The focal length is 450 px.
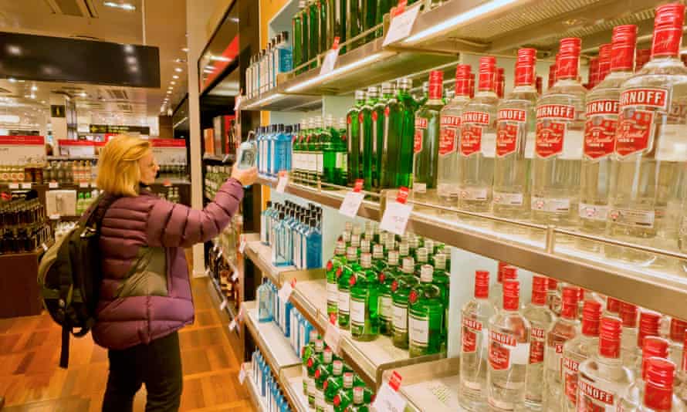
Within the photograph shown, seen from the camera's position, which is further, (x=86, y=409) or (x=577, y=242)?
(x=86, y=409)

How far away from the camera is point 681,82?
2.11 feet

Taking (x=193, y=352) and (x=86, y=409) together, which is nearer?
(x=86, y=409)

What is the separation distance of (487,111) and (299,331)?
5.48 feet

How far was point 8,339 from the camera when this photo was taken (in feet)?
13.4

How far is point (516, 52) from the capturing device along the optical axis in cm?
116

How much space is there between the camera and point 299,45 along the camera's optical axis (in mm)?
2188

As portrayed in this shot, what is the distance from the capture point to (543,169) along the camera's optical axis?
854 millimetres

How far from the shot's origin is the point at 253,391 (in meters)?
2.89

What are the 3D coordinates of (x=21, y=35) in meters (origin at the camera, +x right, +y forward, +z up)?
(-3.83, 5.34, 2.03)

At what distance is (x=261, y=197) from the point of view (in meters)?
3.23

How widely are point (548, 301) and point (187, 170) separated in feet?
21.6

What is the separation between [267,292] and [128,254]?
40.6 inches

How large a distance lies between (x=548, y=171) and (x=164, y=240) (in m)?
1.76

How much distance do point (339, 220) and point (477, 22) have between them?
1337mm

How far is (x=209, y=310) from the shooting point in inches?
196

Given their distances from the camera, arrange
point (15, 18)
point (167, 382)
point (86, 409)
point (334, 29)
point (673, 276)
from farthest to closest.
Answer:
point (15, 18) → point (86, 409) → point (167, 382) → point (334, 29) → point (673, 276)

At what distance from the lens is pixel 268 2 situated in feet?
10.2

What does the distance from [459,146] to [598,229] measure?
1.22 ft

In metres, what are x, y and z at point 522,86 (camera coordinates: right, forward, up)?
(0.35, 0.87, 0.23)

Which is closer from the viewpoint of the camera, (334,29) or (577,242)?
(577,242)

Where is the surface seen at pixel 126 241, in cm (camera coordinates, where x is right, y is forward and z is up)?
(-99, 205, -16)

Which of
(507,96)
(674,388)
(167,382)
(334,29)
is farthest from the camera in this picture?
(167,382)
